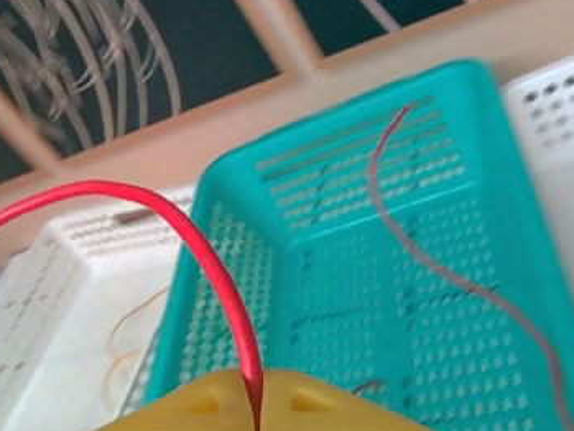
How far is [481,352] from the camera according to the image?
449 millimetres

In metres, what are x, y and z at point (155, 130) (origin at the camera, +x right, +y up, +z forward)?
(-0.145, 0.094, 0.705)

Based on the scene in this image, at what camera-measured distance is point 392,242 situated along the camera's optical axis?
1.835 ft

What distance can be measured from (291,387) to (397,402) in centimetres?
39.1

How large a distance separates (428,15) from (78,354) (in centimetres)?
47.6

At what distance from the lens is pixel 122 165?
2.462ft

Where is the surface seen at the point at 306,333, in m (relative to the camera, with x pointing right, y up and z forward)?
(0.015, -0.094, 0.538)

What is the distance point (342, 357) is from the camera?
0.50 meters

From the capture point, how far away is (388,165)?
1.854ft

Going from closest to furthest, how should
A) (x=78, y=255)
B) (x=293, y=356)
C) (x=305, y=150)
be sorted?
(x=293, y=356)
(x=305, y=150)
(x=78, y=255)

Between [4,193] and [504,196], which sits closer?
[504,196]

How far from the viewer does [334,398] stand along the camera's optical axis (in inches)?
3.25

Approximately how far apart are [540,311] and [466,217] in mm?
201

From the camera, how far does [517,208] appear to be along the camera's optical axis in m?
0.38

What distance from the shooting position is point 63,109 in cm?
70.3

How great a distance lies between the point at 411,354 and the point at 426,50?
0.28 m

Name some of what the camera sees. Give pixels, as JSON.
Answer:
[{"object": "thin red wire", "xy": [99, 188]}, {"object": "brownish strand", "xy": [459, 277]}]

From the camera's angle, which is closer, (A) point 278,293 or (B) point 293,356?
(B) point 293,356
